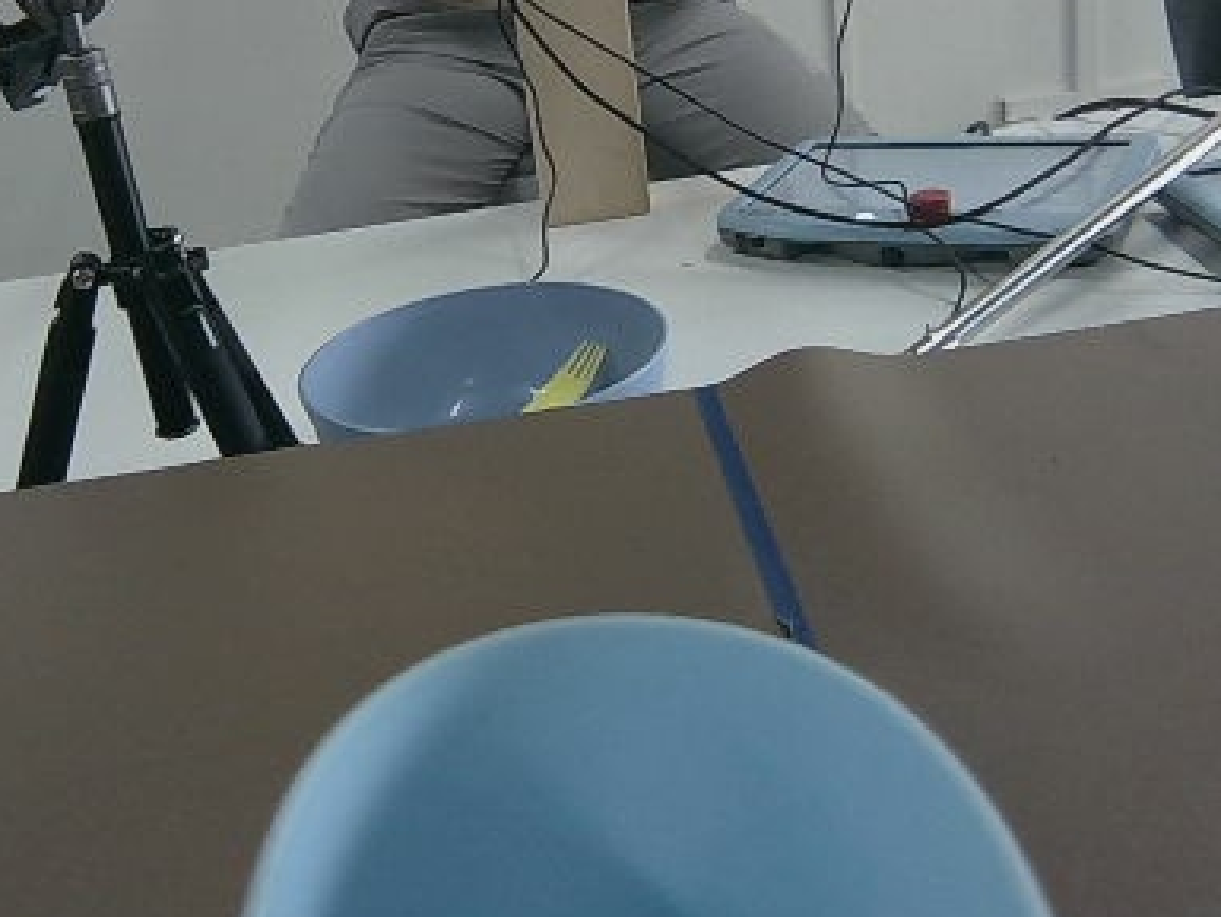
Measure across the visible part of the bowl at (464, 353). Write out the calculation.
True span ≈ 19.4 cm
Edge pixels: (300, 382), (664, 324)
Apparent span = √((664 − 300)² + (382 − 324)²) = 369 px
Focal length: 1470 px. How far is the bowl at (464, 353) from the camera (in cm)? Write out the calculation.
Depth = focal length × true span / apparent span = 1470 × 19.4 / 369 = 77.3 cm
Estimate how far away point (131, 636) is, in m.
0.551
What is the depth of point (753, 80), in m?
1.504
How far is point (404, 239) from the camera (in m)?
1.293
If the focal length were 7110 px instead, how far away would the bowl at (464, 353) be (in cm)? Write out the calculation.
Depth = focal length × true span / apparent span = 7110 × 19.4 / 369 = 373.8 cm
